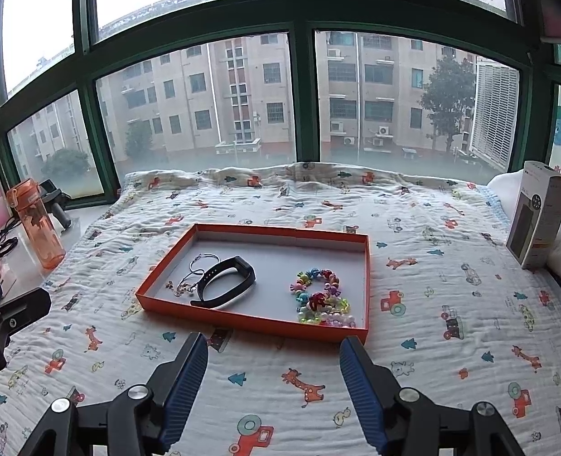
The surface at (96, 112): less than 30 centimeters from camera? no
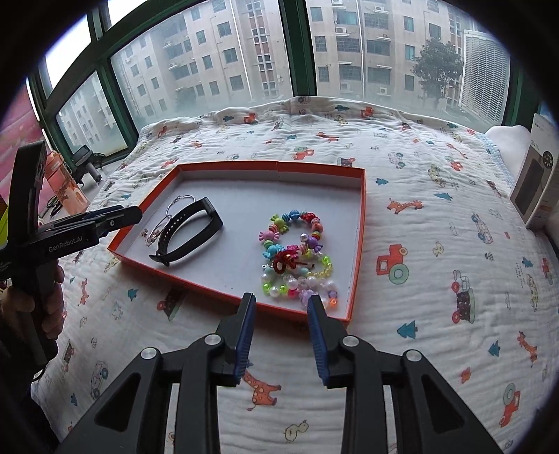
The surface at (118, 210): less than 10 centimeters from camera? no
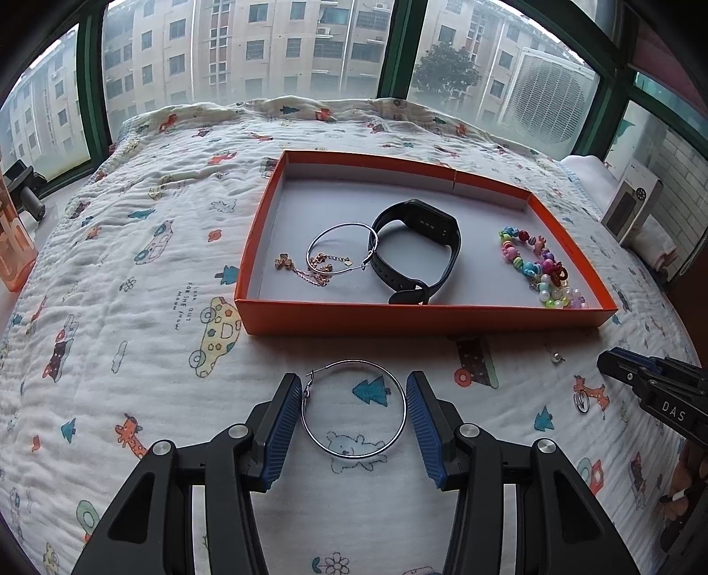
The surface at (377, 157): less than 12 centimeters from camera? no
